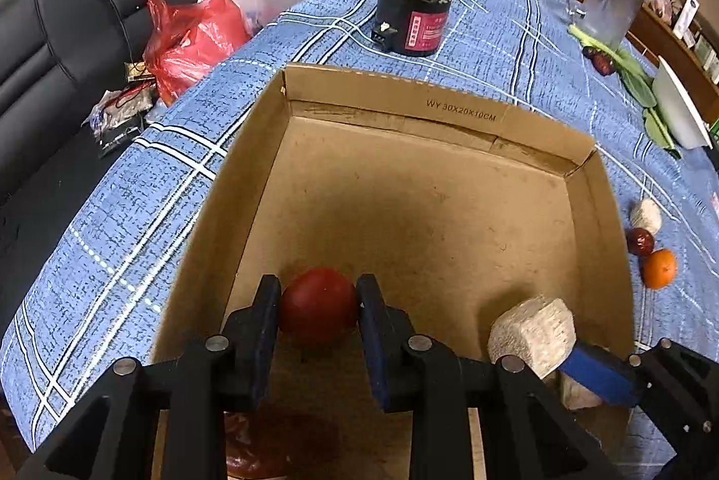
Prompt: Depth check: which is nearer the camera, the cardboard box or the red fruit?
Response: The red fruit.

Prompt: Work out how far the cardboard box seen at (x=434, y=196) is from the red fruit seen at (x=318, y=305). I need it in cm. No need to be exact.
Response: ~9 centimeters.

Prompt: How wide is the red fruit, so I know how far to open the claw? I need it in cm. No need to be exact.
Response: ~3 centimeters.

